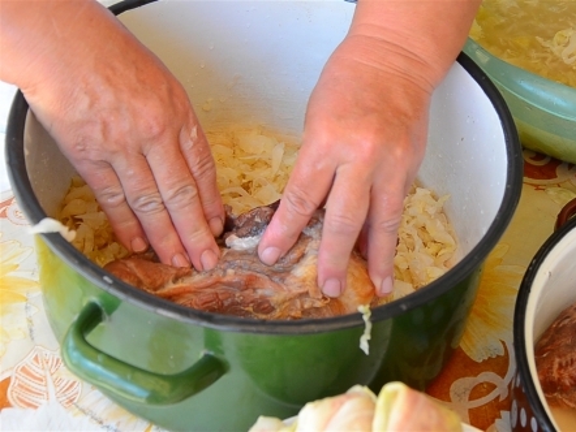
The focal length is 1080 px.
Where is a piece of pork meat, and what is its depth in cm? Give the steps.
Position in the image: (253, 276)
Edge pixels: (104, 268), (370, 281)
Apparent size = sqrt((370 - 104)^2 + (281 - 268)^2) = 266 px
True size ≈ 19.4 cm
Depth = focal length * true size / apparent size = 1080 * 19.4 / 266 = 78.8 cm
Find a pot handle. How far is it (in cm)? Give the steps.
Position in the image: (129, 374)
Edge pixels: (61, 344), (202, 389)
Apparent size = sqrt((202 - 61)^2 + (389 - 344)^2) = 148 px
True size ≈ 9.1 cm
Depth = focal length * true size / apparent size = 1080 * 9.1 / 148 = 66.4 cm
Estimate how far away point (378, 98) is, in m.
0.77
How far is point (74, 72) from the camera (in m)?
0.73
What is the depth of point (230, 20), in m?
0.93
